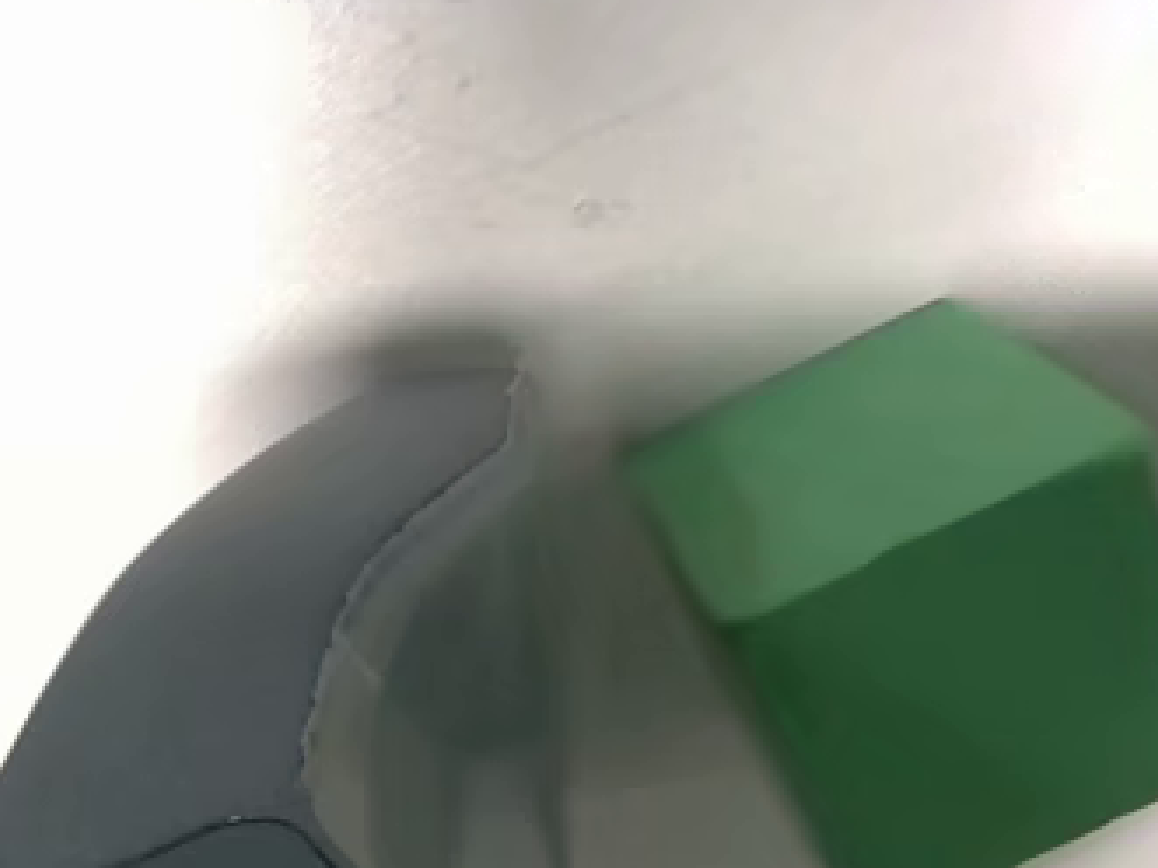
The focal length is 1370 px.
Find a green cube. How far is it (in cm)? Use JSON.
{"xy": [939, 596], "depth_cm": 11.5}
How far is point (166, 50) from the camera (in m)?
0.12
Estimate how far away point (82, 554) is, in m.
0.14
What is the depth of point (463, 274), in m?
0.13
